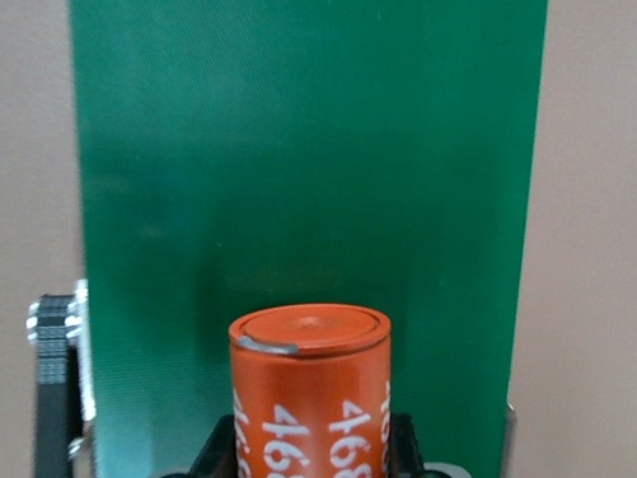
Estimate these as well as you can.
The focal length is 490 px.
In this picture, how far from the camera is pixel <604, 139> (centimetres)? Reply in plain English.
Relative to the camera, pixel <604, 139> sits at a depth of 26 centimetres.
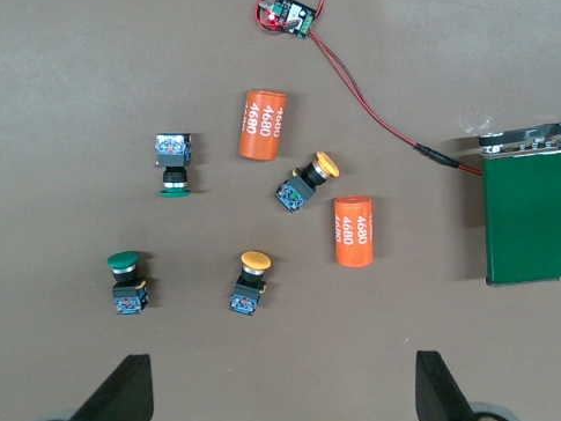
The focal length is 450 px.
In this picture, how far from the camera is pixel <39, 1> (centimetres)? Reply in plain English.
Relative to the camera, pixel <39, 1> sits at a depth of 55 centimetres.
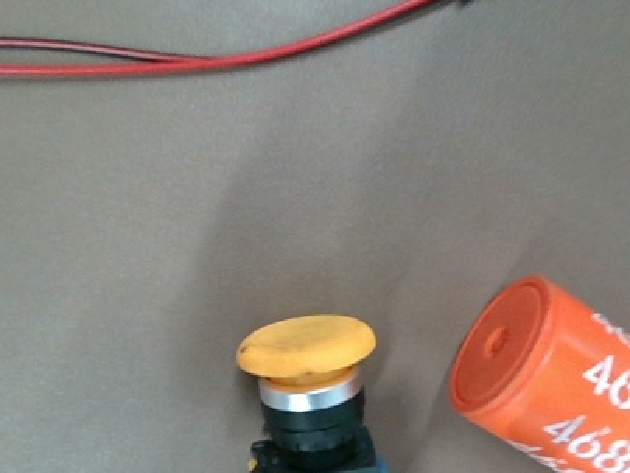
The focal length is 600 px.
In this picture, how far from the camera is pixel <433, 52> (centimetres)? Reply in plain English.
Relative to the camera, pixel <433, 52> sits at a depth of 18 centimetres.
